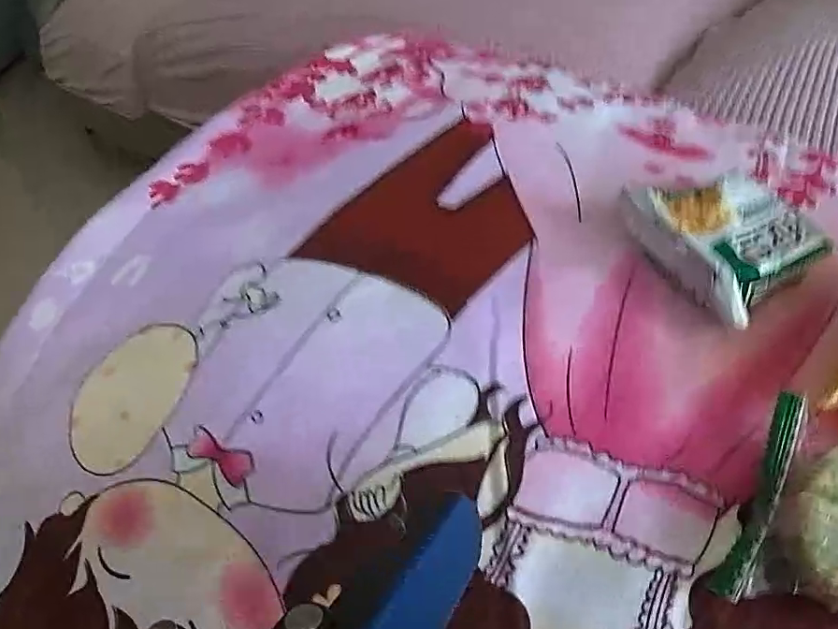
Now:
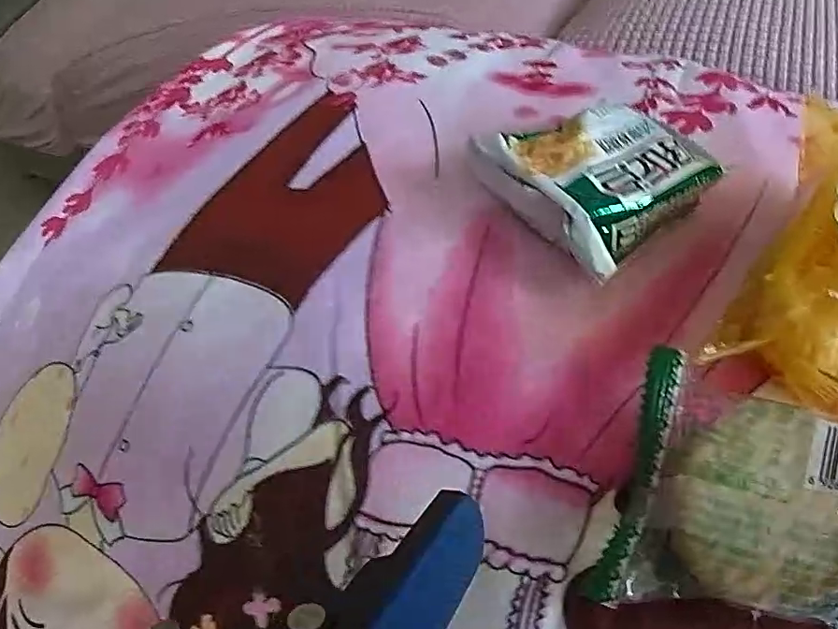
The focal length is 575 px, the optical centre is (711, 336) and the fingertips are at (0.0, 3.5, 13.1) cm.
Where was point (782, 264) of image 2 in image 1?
out of view
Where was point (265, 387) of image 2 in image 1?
[420, 383]
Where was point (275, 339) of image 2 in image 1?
[432, 341]
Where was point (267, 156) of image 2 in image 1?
[409, 169]
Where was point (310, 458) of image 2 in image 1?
[465, 453]
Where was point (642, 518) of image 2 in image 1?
[764, 528]
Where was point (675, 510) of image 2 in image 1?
[799, 521]
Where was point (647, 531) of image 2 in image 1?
[768, 539]
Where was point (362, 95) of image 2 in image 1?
[499, 127]
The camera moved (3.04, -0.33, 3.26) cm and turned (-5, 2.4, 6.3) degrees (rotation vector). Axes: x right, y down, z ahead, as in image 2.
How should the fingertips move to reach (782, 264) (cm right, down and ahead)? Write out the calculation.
Match in image 1: out of view, so can't triangulate
Depth by eye ~ 14.8 cm
Right of the camera = (x - centre x) * depth / focal length = (782 - 711) * 14.8 / 575 = 1.8 cm
Down from the camera = (y - centre y) * depth / focal length = (264 - 336) * 14.8 / 575 = -1.9 cm
From the fingertips = (right, down, depth) - fingertips = (1.8, -1.9, 14.8) - (0.0, 3.5, 13.1) = (1.8, -5.4, 1.7) cm
Would the fingertips close on that exact spot? no
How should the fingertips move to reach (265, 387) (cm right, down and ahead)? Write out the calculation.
Match in image 1: (420, 383)
Lens distortion: too large to triangulate
Depth by eye ~ 12.6 cm
Right of the camera ~ -12.6 cm
Down from the camera ~ 1.4 cm
From the fingertips = (right, down, depth) - fingertips = (-12.6, 1.4, 12.6) - (0.0, 3.5, 13.1) = (-12.6, -2.1, -0.5) cm
Would the fingertips close on that exact spot? no
